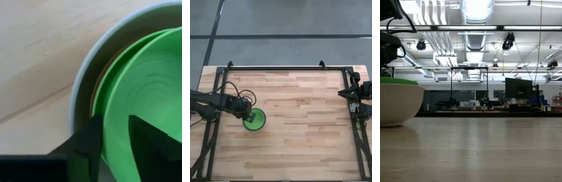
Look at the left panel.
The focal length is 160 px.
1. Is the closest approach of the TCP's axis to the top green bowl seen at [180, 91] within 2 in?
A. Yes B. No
B.
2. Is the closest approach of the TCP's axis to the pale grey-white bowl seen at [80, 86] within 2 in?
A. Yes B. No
A.
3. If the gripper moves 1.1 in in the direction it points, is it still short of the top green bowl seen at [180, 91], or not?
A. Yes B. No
A.
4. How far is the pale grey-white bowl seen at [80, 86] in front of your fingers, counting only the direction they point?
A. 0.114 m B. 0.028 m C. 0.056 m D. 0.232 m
C.
